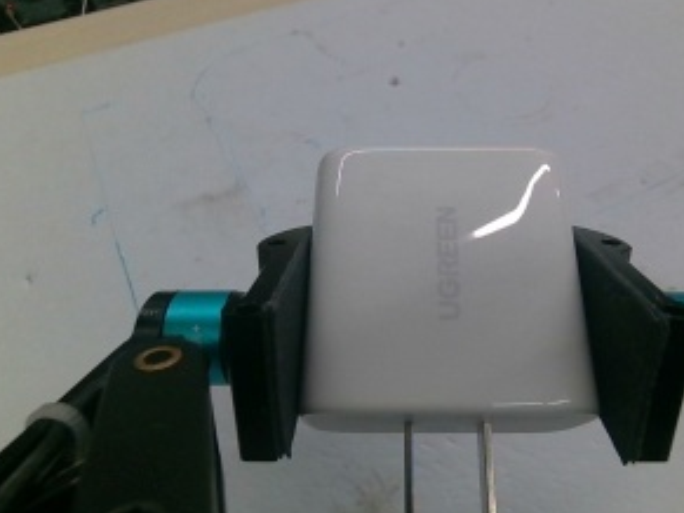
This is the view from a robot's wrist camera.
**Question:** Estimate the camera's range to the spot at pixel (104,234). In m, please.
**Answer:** 0.212 metres

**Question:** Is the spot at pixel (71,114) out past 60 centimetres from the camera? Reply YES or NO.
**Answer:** NO

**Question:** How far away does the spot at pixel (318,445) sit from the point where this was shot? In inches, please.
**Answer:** 6.2 inches

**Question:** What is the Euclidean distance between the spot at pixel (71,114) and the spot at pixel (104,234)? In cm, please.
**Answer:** 8.1 centimetres

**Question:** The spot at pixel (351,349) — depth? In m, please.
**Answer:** 0.088 metres

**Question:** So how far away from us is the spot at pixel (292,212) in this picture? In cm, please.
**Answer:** 21.3 centimetres

